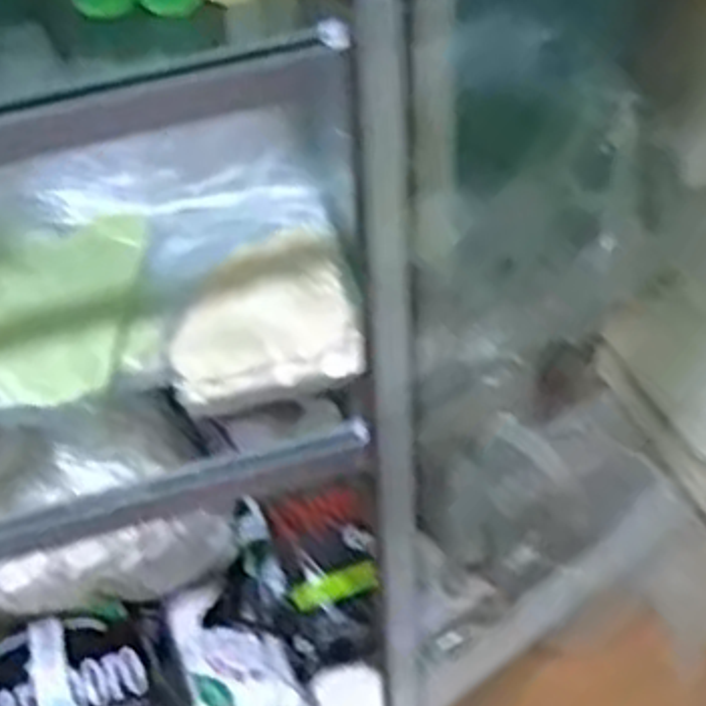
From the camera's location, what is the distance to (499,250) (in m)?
0.852

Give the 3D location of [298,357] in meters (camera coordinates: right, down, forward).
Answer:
(-0.027, 0.002, 0.608)

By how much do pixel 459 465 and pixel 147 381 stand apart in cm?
26.0

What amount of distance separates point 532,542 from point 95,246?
1.092 ft

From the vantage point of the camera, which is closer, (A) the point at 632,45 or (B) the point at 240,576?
(B) the point at 240,576

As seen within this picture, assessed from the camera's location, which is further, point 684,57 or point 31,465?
point 684,57

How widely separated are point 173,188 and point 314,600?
9.19 inches

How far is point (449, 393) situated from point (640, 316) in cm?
19.9

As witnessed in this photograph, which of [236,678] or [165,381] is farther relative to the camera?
[236,678]

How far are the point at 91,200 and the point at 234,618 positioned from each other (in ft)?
0.829

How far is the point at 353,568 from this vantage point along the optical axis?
696 millimetres

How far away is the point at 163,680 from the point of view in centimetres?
70.9

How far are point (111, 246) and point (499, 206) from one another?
317mm

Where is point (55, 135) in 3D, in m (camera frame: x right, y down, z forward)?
(-0.108, -0.079, 0.439)

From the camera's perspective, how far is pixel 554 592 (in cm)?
77.9

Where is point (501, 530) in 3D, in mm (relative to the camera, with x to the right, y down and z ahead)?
(89, 107, 789)

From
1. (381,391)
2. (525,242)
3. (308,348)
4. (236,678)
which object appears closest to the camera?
(381,391)

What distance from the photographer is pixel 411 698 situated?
70.1cm

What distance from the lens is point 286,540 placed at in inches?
27.18

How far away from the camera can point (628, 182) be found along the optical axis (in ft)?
2.759

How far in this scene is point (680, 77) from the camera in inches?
35.27

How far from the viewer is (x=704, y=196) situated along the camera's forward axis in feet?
2.966

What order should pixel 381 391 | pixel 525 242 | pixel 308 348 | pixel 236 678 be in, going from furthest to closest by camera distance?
pixel 525 242
pixel 236 678
pixel 308 348
pixel 381 391
